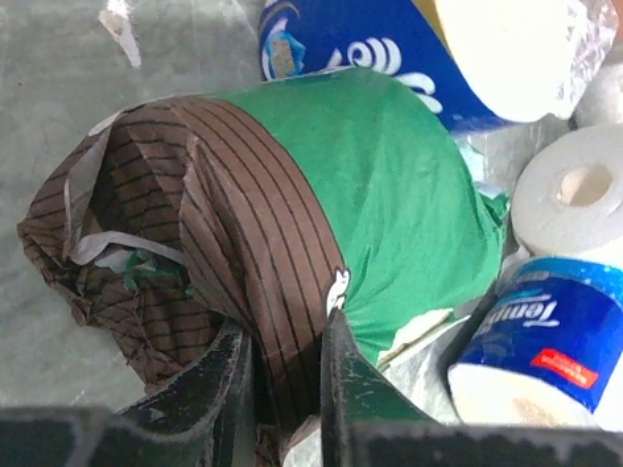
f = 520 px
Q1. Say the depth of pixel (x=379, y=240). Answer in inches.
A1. 5.9 in

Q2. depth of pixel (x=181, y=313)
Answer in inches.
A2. 5.7 in

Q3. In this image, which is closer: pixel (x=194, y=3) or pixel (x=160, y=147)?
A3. Pixel (x=160, y=147)

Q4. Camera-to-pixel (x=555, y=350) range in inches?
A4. 11.3 in

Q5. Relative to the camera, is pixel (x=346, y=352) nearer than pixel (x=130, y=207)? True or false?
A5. True

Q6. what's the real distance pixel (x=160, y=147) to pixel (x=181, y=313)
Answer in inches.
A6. 1.9 in

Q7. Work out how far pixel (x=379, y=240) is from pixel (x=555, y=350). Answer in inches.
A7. 7.6 in

